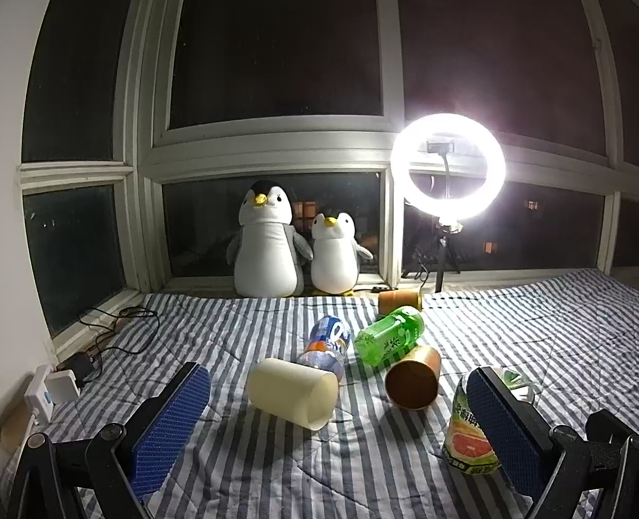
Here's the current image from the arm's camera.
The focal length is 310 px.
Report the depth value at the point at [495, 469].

9.6 inches

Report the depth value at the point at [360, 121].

29.6 inches

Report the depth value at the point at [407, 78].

29.2 inches

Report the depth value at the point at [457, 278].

34.7 inches

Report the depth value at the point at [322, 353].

16.2 inches

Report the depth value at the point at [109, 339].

21.3 inches

